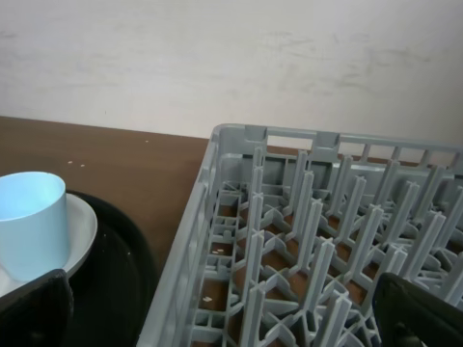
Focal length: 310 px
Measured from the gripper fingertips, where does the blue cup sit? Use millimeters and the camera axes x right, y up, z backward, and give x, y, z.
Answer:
-199, 1, -211
